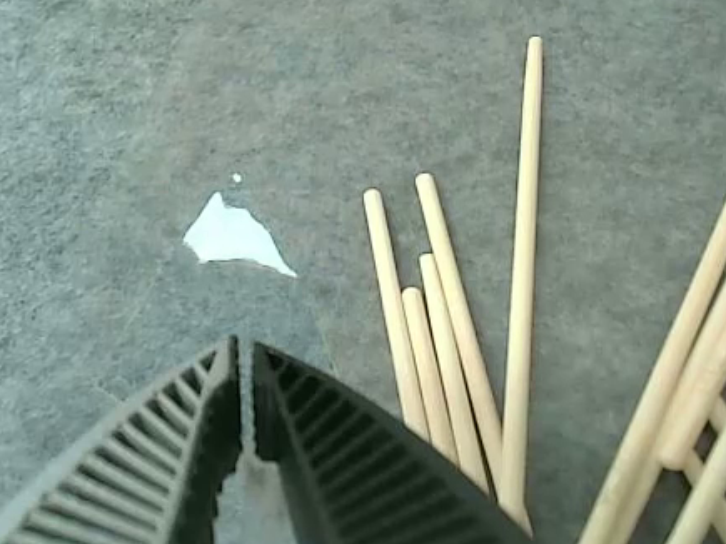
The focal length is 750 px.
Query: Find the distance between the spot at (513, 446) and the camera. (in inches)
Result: 7.5 in
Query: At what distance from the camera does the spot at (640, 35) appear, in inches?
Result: 10.2 in
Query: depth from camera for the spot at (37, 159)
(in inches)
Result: 10.4 in
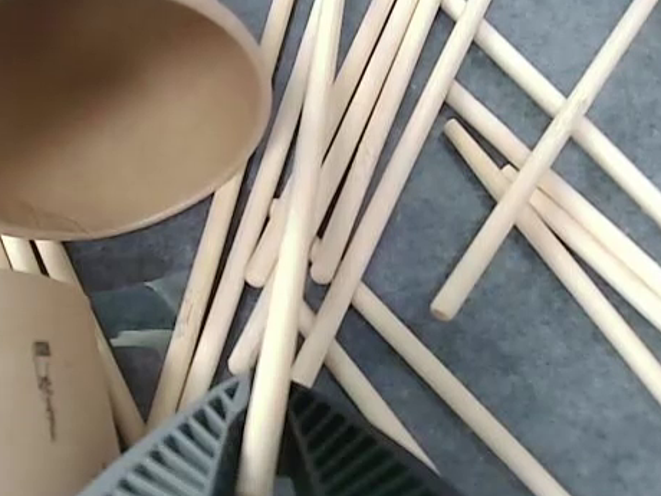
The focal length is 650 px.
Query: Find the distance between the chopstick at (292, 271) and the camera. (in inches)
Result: 4.4 in
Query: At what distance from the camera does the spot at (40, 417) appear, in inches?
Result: 3.8 in
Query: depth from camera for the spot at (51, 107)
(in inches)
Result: 6.5 in
